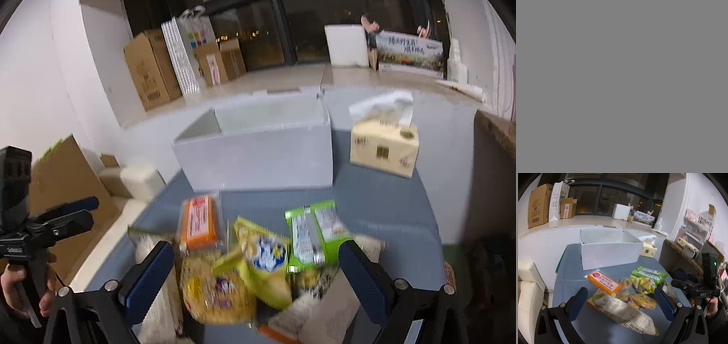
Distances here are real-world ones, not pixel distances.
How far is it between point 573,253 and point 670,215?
3.186 ft

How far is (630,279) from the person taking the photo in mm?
287

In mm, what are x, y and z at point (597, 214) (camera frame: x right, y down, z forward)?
(-298, -616, 838)

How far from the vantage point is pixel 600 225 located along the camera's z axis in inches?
18.00

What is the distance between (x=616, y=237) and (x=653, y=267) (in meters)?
0.301

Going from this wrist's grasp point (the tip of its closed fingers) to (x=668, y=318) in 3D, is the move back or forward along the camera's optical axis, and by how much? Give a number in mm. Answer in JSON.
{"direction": "back", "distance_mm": 70}

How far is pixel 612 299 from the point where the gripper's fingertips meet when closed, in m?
0.070

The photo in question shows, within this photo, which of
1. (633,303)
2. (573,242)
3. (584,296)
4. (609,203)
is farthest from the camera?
(609,203)

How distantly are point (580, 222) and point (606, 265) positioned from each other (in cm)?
39.0

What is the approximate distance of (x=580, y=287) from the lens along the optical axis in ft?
0.813

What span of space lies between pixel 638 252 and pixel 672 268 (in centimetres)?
114.6

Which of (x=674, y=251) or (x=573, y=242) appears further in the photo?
(x=674, y=251)

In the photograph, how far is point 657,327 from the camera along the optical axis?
0.184 m

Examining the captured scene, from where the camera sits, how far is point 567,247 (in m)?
0.413

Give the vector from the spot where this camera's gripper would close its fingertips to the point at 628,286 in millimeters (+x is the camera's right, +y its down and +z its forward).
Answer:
(25, 46, 156)

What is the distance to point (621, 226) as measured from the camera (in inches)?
20.80

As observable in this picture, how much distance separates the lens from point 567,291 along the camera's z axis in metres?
0.221

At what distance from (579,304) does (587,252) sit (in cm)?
22.3

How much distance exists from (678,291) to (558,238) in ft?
2.558

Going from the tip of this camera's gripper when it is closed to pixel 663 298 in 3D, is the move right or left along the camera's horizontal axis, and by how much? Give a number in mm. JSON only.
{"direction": "right", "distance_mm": 49}

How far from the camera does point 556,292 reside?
7.90 inches

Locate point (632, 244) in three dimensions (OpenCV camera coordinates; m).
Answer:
(0.048, -0.086, 0.342)

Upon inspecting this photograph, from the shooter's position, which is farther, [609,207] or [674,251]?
[674,251]

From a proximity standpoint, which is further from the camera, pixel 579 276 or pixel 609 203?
pixel 609 203

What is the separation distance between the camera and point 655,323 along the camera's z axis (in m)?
0.196

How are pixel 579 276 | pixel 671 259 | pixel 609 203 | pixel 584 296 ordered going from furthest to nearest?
1. pixel 671 259
2. pixel 609 203
3. pixel 579 276
4. pixel 584 296

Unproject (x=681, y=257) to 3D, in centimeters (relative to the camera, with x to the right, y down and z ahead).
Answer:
(100.8, -10.4, 108.5)
